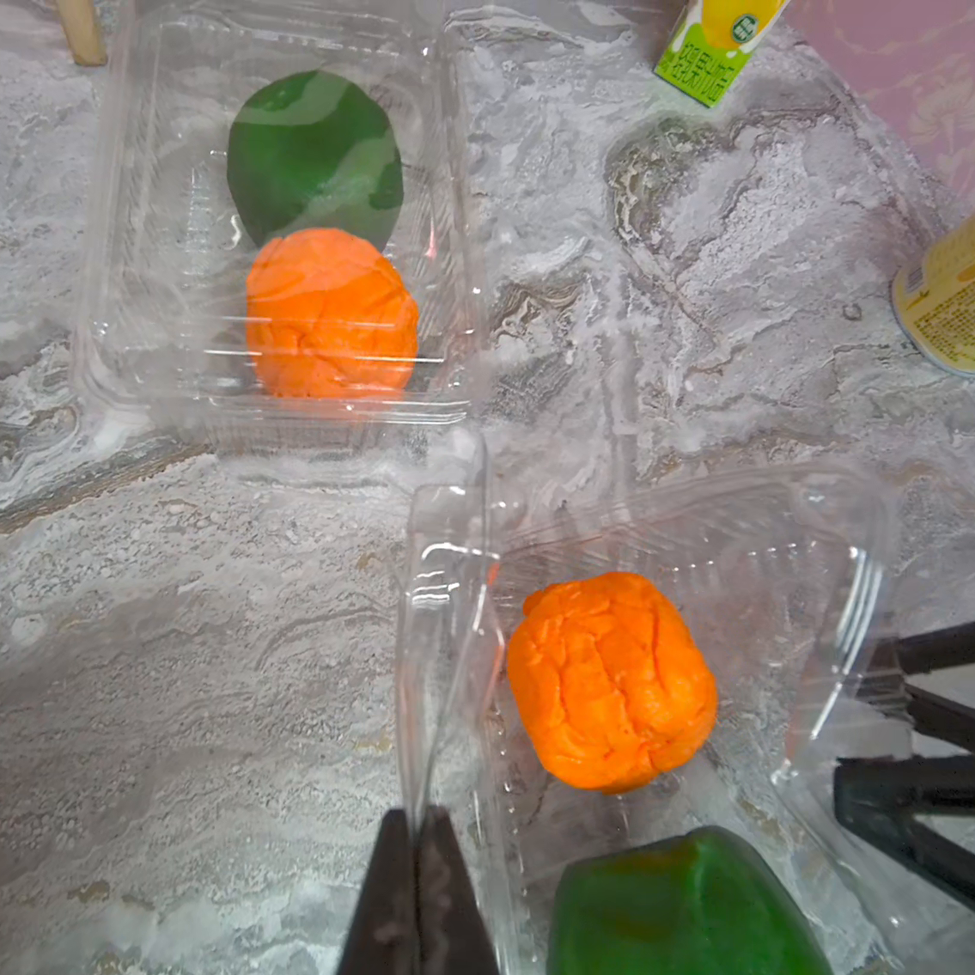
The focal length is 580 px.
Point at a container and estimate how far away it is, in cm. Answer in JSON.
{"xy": [162, 362], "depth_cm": 24.1}
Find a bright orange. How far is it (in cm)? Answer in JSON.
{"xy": [609, 674], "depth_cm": 17.8}
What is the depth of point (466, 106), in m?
0.322
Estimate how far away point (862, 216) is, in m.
0.356
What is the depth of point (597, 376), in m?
0.281
